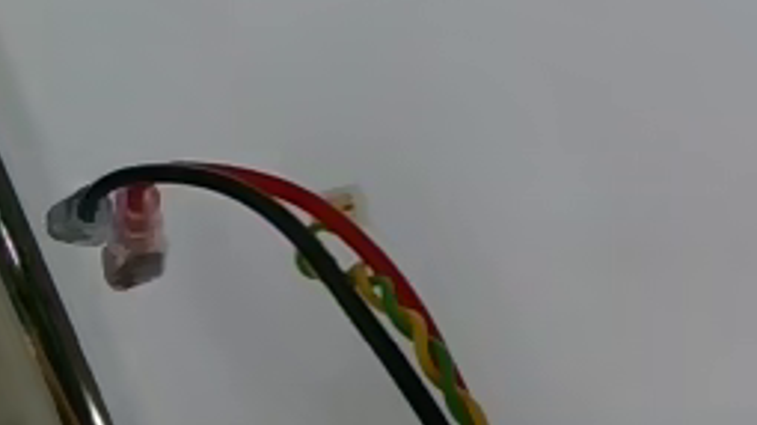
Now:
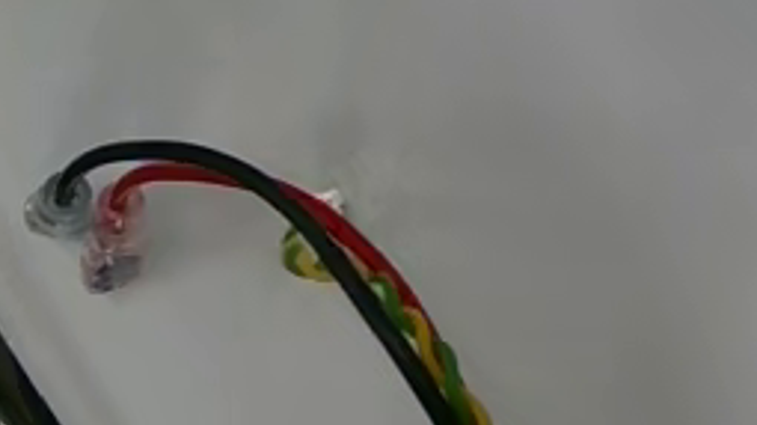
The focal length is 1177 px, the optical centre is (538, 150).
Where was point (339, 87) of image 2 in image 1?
out of view
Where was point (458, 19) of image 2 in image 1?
out of view
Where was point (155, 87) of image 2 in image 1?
out of view
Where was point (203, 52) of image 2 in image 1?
out of view
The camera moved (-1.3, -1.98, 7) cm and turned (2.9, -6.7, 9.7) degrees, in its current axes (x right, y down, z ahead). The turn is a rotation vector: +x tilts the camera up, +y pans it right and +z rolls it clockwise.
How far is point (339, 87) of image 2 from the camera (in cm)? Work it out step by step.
Match in image 1: out of view, so can't triangulate
Estimated depth ≈ 14.0 cm
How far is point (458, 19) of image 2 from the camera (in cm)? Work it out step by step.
Match in image 1: out of view, so can't triangulate
Estimated depth ≈ 13.6 cm
